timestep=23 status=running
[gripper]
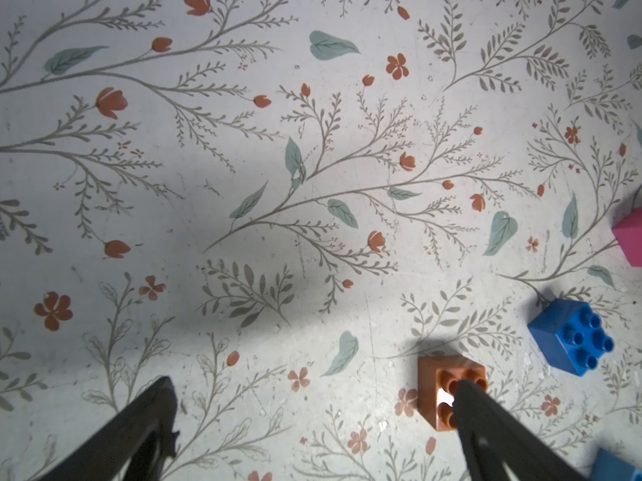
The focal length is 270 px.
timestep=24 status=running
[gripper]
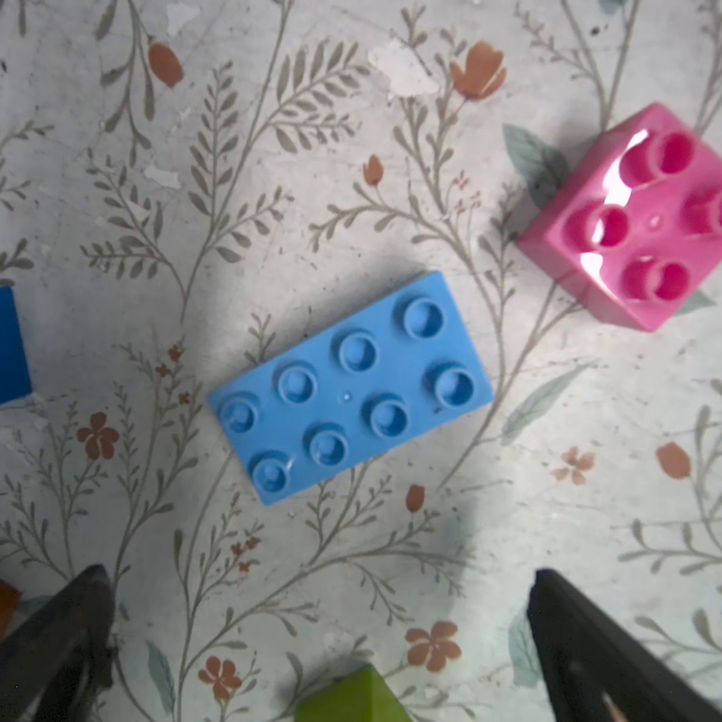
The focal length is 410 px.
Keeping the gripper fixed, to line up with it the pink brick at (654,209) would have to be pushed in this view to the left.
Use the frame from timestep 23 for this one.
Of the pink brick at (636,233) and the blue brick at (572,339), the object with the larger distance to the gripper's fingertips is the pink brick.
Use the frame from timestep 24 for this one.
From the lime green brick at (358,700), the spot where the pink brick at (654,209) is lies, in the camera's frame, 5.8 cm to the right, 12.7 cm up and 4.1 cm back.
